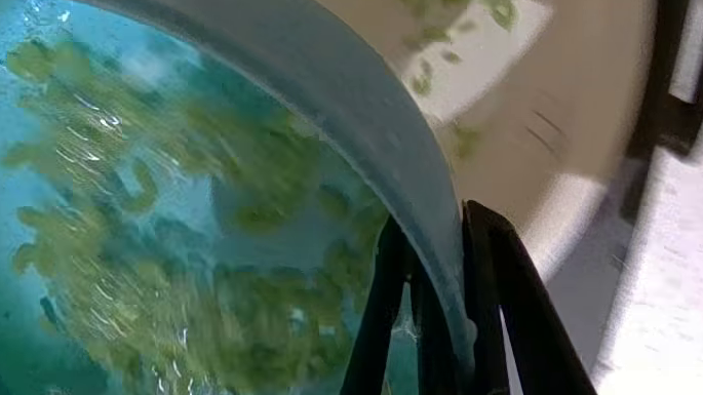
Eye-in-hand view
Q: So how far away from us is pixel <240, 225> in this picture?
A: 14.5 centimetres
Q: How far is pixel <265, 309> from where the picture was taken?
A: 14.7 centimetres
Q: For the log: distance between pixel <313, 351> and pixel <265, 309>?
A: 1.4 centimetres
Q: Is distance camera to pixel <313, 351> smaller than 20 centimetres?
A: yes
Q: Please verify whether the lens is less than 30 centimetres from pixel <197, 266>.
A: yes
